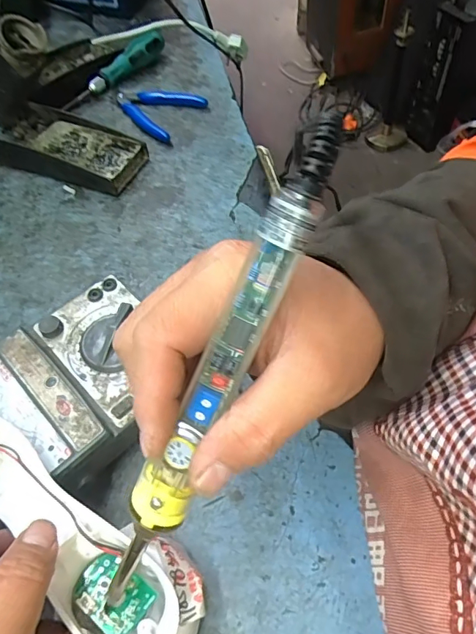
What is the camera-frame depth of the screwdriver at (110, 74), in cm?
58.5
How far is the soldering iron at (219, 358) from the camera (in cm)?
17.8
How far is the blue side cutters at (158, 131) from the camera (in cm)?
55.5
